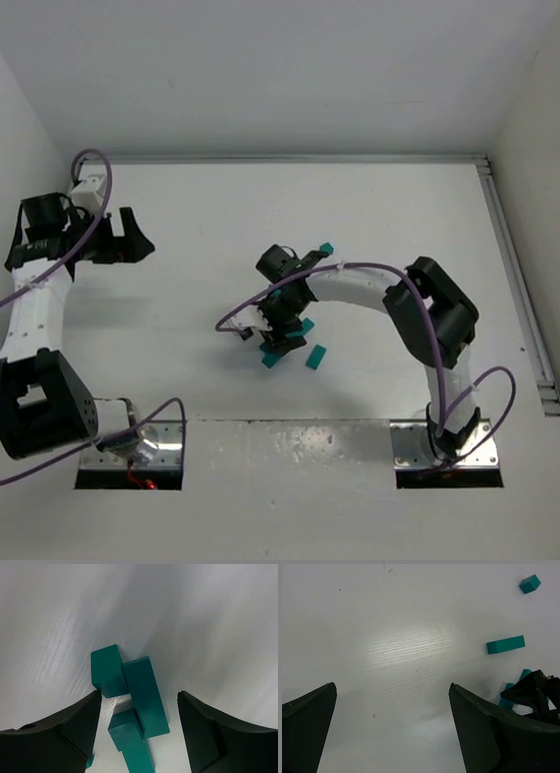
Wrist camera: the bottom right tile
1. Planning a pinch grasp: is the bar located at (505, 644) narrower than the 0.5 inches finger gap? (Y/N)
N
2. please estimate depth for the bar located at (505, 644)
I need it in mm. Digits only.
390
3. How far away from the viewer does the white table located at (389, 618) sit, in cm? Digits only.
33.9
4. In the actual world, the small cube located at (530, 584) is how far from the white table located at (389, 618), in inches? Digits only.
12.6
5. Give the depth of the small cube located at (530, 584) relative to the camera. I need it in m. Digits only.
0.417
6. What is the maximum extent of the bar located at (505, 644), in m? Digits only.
0.082
